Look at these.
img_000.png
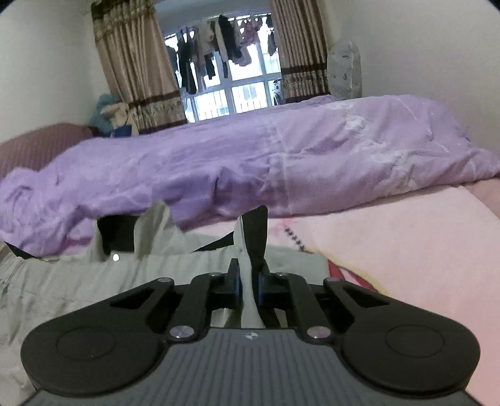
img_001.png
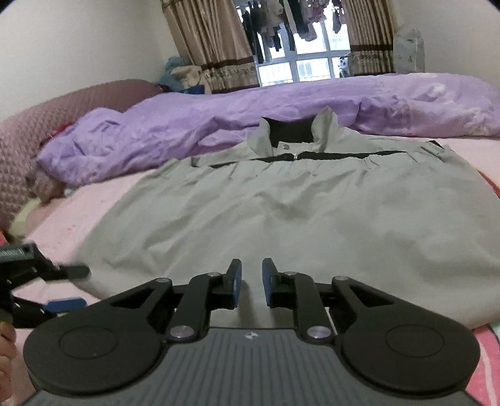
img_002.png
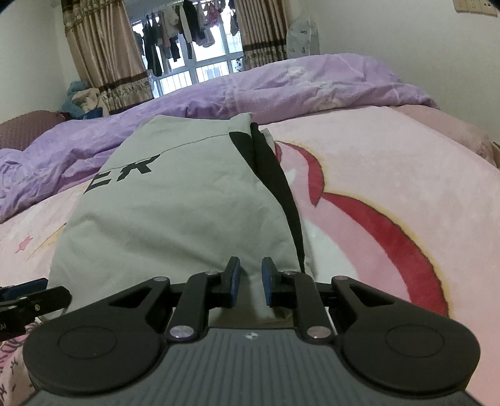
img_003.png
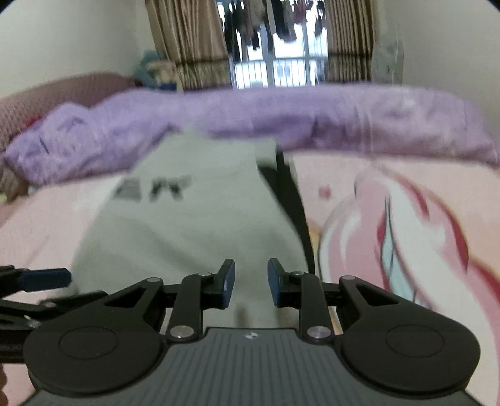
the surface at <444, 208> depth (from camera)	0.3 m
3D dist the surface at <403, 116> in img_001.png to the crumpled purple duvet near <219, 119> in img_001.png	0.4 m
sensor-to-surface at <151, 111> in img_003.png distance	0.8 m
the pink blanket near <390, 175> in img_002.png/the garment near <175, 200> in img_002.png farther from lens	the pink blanket
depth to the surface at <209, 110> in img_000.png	3.5 m
